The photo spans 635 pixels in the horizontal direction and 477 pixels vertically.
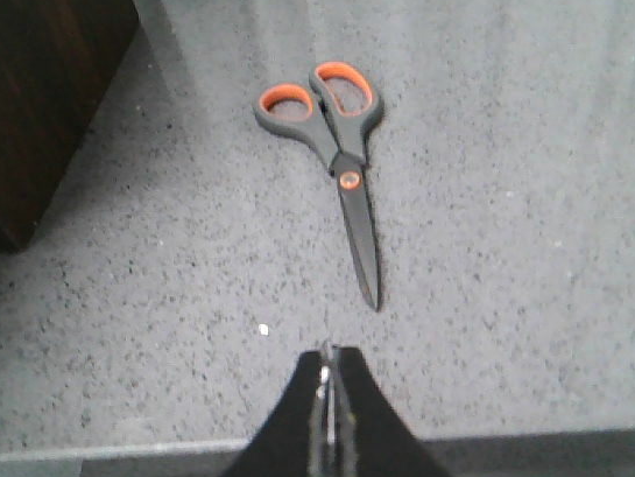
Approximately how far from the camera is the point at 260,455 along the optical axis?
0.077 m

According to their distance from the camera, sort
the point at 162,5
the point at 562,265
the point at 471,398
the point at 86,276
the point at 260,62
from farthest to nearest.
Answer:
1. the point at 162,5
2. the point at 260,62
3. the point at 86,276
4. the point at 562,265
5. the point at 471,398

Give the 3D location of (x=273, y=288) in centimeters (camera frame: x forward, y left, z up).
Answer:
(27.9, 2.2, -2.4)

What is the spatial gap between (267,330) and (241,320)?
1.4cm

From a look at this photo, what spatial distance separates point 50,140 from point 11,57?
0.169 feet

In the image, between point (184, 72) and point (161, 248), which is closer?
point (161, 248)

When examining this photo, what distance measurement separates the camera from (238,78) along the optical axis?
41.1cm

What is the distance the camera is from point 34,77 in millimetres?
332

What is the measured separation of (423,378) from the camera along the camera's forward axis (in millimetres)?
237

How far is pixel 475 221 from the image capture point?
289 mm

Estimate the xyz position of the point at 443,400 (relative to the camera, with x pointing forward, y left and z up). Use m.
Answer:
(0.229, -0.051, -0.065)

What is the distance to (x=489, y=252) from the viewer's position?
275 millimetres

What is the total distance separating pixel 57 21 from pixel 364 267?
0.249 metres

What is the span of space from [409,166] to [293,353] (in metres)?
0.133

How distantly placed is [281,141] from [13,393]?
0.646ft

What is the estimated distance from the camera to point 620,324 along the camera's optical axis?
0.240 m

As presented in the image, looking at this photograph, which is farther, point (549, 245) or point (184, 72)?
point (184, 72)

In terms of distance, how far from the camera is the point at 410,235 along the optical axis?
0.951ft

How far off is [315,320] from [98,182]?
0.174 metres

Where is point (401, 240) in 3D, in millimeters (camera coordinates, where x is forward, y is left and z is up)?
(288, -43, -1)

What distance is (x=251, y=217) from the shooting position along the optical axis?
314mm

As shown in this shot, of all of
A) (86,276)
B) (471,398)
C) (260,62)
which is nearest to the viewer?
(471,398)

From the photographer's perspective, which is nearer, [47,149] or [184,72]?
[47,149]
